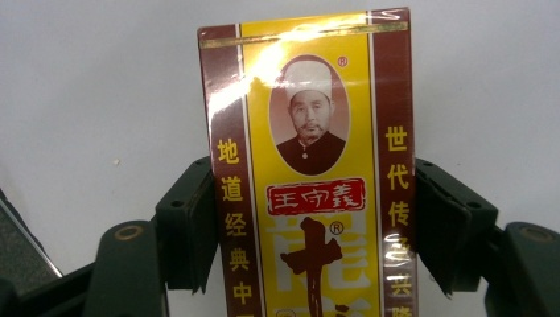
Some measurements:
deeper object, the surface at (345,252) vs the surface at (7,105): The surface at (7,105)
the surface at (17,41) depth: 11.7 cm
the surface at (74,24) / the surface at (394,16) distance: 12.0 cm
more distant of the surface at (534,131) / the surface at (394,16): The surface at (534,131)
